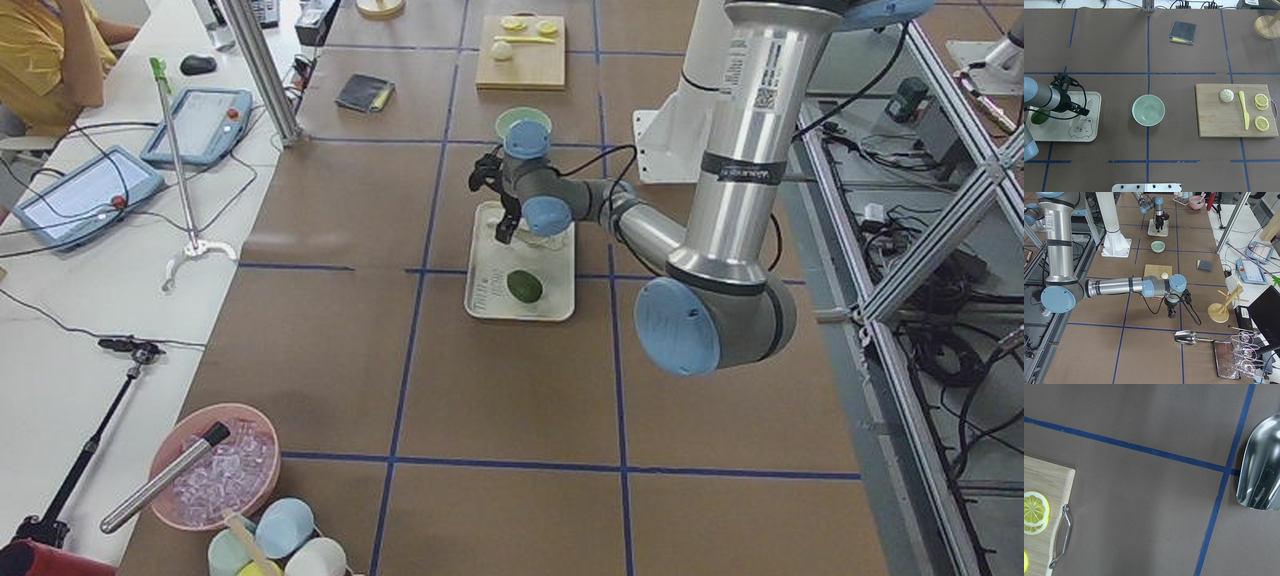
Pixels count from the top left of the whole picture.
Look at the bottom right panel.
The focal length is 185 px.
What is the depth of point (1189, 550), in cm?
31.7
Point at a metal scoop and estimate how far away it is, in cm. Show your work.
Pixel: (1260, 468)
Endpoints: (1258, 424), (1258, 509)
Size in the image = 509 - 424 = 85 px
True size ~ 12.9 cm
Distance = focal length * true size / size in the image = 185 * 12.9 / 85 = 28.1 cm
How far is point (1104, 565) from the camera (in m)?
0.330
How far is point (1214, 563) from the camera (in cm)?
31.5
